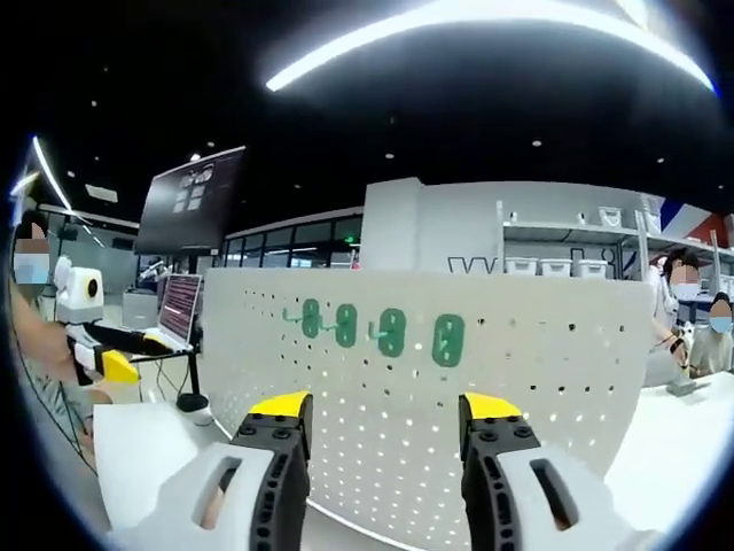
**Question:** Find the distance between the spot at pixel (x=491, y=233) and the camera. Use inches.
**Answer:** 97.0in

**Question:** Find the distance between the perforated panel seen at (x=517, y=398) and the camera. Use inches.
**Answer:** 6.2in

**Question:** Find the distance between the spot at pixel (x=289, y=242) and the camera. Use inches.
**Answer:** 175.1in

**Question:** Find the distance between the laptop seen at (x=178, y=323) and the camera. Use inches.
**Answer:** 24.7in

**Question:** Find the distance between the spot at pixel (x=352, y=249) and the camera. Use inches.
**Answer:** 143.3in

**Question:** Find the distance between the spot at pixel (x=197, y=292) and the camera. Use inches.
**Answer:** 25.0in

